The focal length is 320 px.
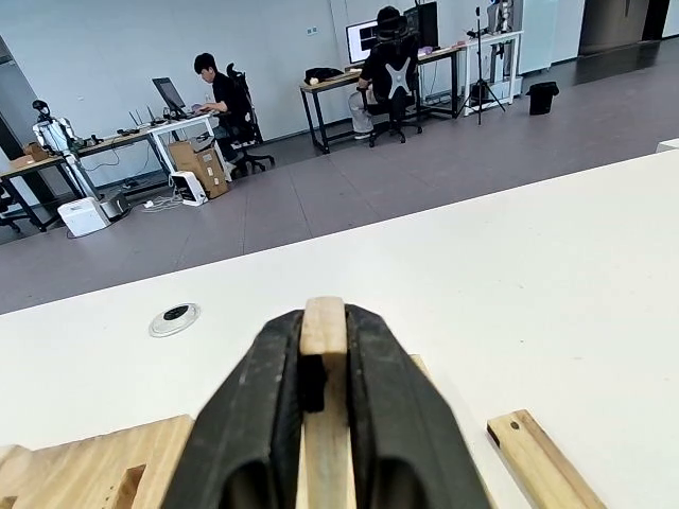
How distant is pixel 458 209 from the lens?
17.65 inches

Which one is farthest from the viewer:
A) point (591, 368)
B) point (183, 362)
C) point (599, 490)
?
point (183, 362)

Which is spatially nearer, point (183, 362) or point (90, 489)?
point (90, 489)

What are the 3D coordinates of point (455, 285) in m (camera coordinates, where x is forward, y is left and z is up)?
(0.320, -0.121, -0.003)

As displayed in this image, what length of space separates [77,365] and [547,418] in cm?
43.7

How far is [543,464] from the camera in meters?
0.171

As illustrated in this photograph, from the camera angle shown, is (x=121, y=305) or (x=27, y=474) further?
(x=121, y=305)

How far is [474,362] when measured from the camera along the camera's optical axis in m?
0.247

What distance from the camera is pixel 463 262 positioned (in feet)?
1.143

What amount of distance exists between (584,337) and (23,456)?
0.411 meters

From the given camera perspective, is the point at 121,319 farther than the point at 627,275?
Yes

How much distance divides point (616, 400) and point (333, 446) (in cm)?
21.5

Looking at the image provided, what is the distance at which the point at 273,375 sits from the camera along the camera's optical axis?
0.064 metres

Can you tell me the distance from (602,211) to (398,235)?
0.759 ft

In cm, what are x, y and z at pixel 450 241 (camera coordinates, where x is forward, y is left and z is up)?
(39.0, -14.2, 5.1)

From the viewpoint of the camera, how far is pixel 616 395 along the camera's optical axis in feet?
0.674

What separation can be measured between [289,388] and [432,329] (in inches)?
9.27

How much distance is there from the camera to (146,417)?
0.885ft

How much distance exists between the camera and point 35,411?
11.99 inches

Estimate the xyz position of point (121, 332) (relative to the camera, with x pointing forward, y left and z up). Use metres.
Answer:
(0.381, 0.250, -0.058)

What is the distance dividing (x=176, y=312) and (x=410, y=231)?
31.0cm

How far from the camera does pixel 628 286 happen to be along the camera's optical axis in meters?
0.274

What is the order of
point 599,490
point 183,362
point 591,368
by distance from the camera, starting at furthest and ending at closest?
point 183,362, point 591,368, point 599,490
